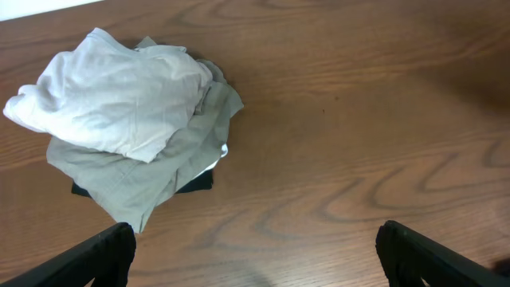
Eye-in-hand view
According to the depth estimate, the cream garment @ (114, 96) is 337 millimeters from the camera.
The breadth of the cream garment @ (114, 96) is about 216 millimeters.
